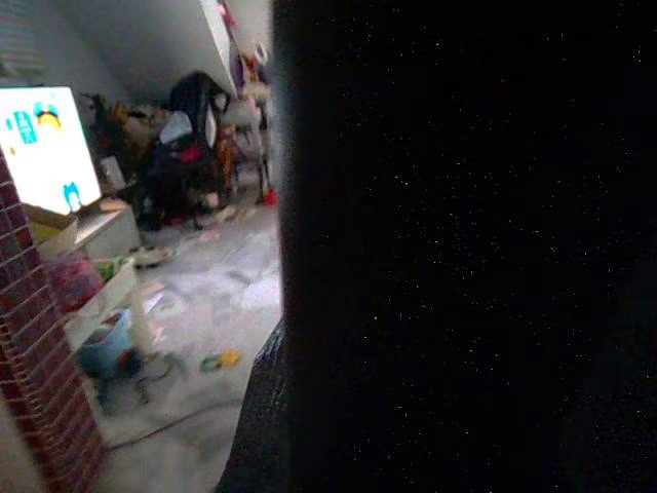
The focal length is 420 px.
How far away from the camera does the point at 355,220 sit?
66 millimetres

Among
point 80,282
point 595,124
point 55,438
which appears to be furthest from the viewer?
point 80,282

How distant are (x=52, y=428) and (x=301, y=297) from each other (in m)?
1.12

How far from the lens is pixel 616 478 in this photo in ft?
0.21

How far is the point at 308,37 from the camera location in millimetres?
64

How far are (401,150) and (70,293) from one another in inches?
49.92

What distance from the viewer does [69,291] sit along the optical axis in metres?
1.11

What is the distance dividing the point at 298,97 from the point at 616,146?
0.05 metres

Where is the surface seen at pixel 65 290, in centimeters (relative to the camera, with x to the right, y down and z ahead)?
(-69.3, 12.8, 110.3)

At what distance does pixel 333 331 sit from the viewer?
0.07 metres

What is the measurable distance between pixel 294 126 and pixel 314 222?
15 mm

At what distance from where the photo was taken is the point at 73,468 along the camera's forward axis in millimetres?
978

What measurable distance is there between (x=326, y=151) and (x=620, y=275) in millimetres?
49

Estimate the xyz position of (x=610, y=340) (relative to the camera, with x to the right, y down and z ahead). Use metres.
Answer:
(0.044, 0.015, 0.065)

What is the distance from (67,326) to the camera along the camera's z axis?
1053 millimetres

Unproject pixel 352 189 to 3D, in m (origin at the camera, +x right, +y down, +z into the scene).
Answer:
(0.004, -0.008, 0.065)

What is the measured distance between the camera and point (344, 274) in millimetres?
67

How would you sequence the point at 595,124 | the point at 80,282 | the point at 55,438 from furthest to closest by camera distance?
the point at 80,282, the point at 55,438, the point at 595,124

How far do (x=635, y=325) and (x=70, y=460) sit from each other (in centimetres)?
121.3

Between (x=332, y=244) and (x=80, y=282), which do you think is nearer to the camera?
(x=332, y=244)

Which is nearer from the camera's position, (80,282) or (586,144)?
(586,144)

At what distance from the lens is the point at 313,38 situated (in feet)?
0.21

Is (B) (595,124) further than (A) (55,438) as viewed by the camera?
No
